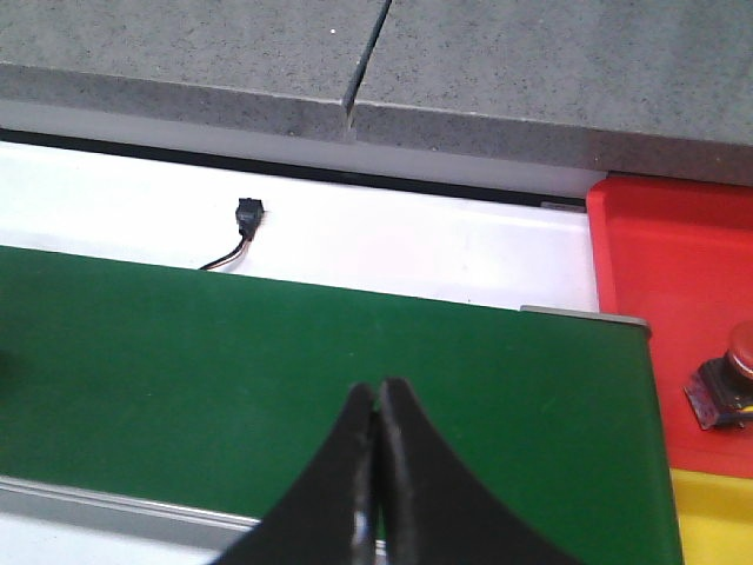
Query: How far do I need to slide sideways to line up with the red tray located at <672, 270>, in m? A rough figure will do.
Result: Should be 0.24 meters right.
Query: How far do I need to slide sideways to line up with the yellow tray located at <713, 517>, in m? A rough figure will do.
Result: Should be 0.20 meters right.
Query: How far do I need to slide sideways to line up with the belt located at <175, 365>, in m? A rough figure will do.
Result: Should be 0.12 meters left.
Query: What is the forward (approach-axis) distance from the jaw tips to the belt located at <175, 365>, in m? A rough figure will do.
Result: 0.20 meters from the fingertips.
